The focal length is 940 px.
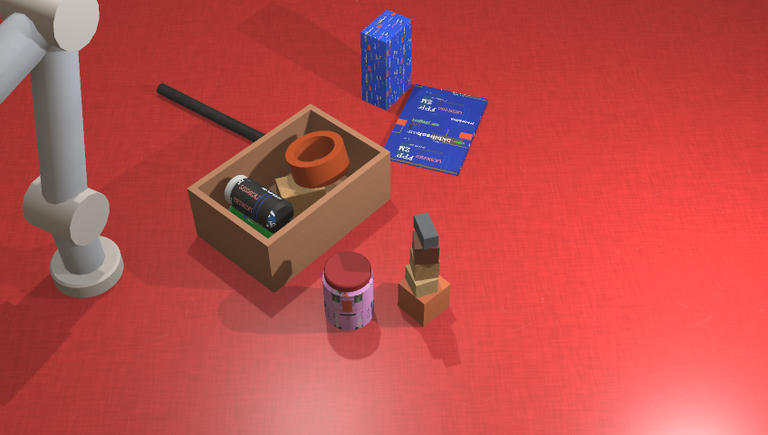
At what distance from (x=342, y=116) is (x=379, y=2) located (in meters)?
0.414

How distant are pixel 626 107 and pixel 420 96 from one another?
0.425 metres

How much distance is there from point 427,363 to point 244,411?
0.976 ft

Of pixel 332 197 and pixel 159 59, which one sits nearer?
pixel 332 197

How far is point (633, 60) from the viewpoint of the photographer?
204.3 centimetres

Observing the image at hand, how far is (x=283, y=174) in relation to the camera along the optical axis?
5.858ft

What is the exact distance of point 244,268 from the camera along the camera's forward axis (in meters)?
1.632

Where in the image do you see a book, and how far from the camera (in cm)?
(436, 129), 187.6 cm

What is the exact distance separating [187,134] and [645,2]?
3.626 feet

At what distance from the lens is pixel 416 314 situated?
1.547m

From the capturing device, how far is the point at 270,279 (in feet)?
5.186

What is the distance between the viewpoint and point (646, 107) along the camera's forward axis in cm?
193.5

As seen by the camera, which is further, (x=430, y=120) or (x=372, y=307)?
(x=430, y=120)

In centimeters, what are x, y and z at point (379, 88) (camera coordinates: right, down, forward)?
(-0.8, -26.1, 189.6)

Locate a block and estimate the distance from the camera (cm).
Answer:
(426,230), 143.5 cm

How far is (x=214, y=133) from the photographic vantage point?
1881mm

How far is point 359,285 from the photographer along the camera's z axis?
4.817 ft

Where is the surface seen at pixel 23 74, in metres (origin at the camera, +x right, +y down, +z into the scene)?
(-0.506, -0.200, 1.314)

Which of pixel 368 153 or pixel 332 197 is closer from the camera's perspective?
pixel 332 197
